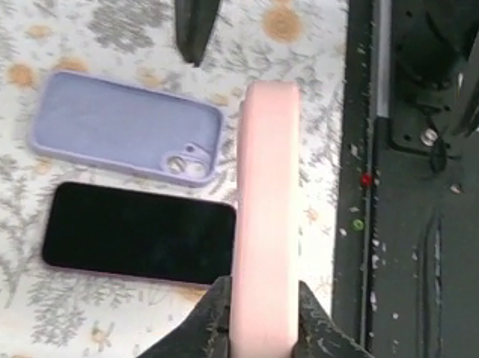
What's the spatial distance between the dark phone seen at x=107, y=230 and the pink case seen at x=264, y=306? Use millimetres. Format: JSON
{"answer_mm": 371}
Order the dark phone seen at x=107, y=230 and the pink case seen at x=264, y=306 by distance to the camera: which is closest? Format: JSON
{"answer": "pink case"}
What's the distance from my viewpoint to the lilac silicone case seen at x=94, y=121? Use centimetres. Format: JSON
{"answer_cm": 48.3}
